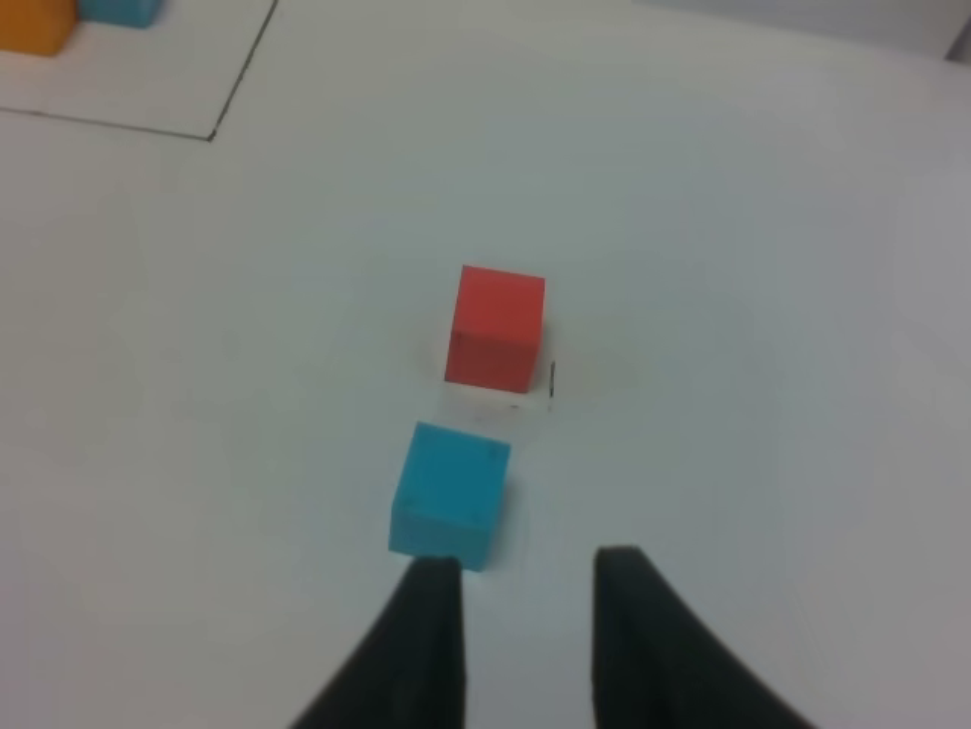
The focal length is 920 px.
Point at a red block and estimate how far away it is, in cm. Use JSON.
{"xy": [496, 328], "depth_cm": 40.6}
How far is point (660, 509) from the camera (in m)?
0.404
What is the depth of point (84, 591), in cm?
34.6
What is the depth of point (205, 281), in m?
0.448
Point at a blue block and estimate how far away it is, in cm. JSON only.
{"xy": [449, 494], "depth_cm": 35.8}
